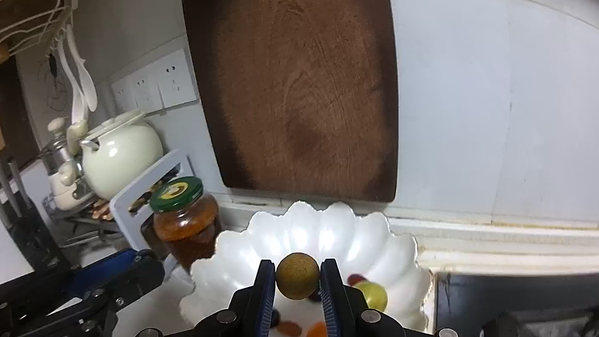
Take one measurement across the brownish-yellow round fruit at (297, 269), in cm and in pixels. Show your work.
Physical size ≈ 2.4 cm
Opposite edges: (297, 252), (297, 300)
Apparent size = 300 - 252 = 48 px
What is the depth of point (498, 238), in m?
0.300
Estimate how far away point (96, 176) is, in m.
0.331
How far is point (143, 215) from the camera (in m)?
0.343
